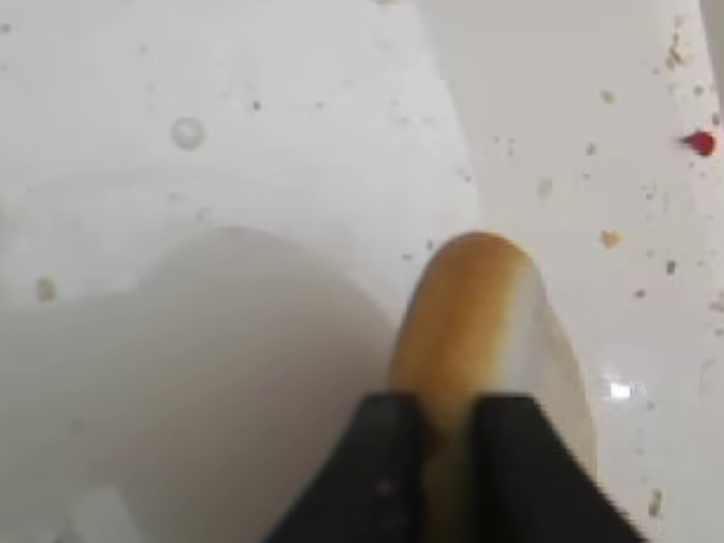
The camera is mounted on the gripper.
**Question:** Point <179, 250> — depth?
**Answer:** 0.206 meters from the camera.

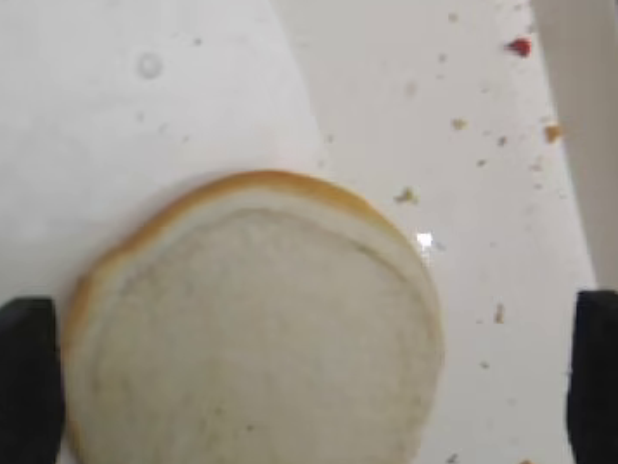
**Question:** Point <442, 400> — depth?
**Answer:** 0.242 meters from the camera.

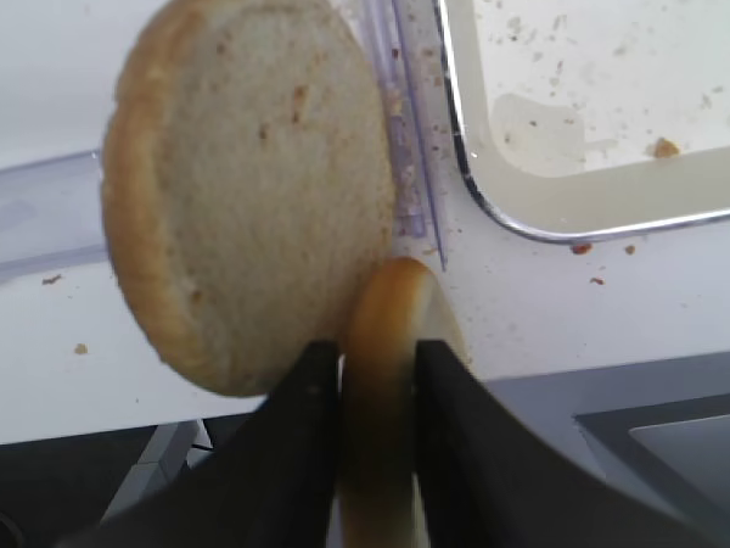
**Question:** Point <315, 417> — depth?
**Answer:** 0.090 meters from the camera.

